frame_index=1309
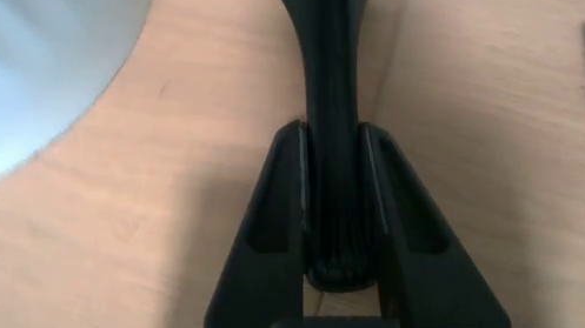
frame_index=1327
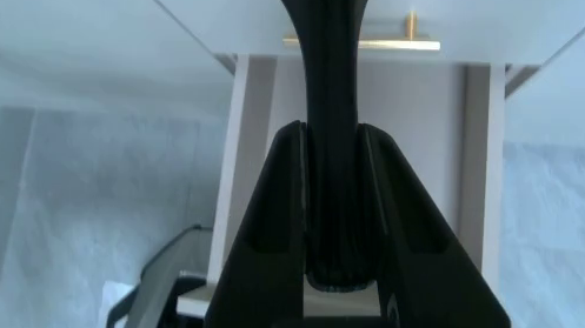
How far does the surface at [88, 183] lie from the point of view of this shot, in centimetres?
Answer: 117.0 centimeters
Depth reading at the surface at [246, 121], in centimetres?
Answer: 54.4 centimeters
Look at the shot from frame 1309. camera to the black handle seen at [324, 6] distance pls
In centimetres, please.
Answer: 12.2 centimeters
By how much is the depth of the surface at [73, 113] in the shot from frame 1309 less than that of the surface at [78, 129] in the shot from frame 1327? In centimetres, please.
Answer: 104.4 centimeters
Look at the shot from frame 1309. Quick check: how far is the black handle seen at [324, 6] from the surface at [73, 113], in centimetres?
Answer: 10.2 centimeters
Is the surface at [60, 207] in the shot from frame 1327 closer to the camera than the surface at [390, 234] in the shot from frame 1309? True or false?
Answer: false
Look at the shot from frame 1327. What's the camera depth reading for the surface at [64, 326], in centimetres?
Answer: 114.5 centimeters
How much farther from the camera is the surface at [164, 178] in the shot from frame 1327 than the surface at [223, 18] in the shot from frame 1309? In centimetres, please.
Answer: 96.8 centimeters
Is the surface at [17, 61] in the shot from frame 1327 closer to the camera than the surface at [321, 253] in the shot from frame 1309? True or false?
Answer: false
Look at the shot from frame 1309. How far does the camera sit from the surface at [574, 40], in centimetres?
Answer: 14.6 centimeters
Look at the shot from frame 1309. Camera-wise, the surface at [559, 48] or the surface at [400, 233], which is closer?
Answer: the surface at [400, 233]
